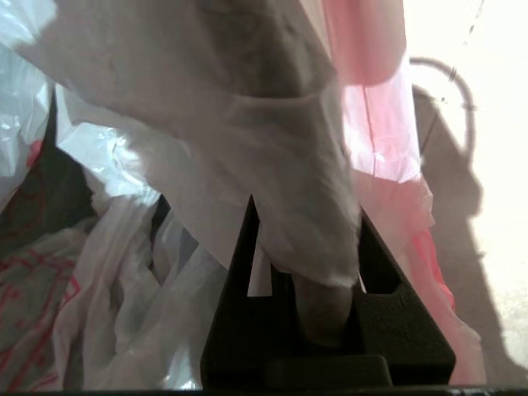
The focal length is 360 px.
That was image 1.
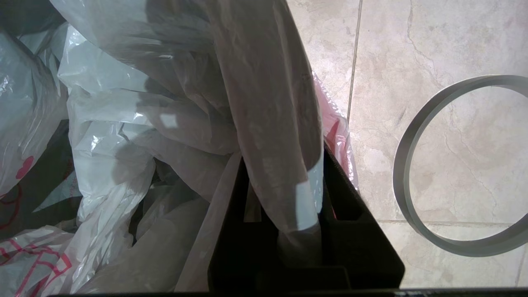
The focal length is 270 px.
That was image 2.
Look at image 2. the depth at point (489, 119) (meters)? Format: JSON {"estimate_m": 0.309}
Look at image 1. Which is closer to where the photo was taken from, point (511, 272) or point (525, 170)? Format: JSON {"estimate": "point (525, 170)"}
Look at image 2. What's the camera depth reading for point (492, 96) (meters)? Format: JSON {"estimate_m": 0.306}
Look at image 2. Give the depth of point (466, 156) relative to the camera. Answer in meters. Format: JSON {"estimate_m": 0.314}
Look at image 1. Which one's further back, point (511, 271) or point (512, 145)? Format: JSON {"estimate": "point (511, 271)"}
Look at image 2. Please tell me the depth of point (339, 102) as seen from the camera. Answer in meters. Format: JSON {"estimate_m": 0.304}
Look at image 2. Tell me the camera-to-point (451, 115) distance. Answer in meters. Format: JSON {"estimate_m": 0.307}
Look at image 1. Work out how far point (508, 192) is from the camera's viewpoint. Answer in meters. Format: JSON {"estimate_m": 0.364}
